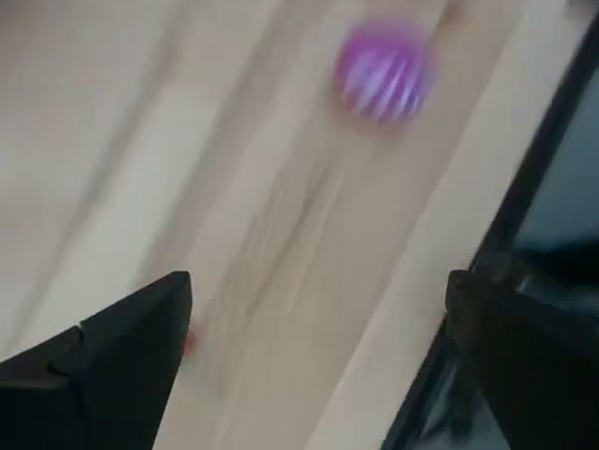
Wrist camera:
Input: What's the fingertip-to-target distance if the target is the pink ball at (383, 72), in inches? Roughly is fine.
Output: 6
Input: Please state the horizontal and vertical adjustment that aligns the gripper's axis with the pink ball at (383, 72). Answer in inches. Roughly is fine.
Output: right 2 and up 2
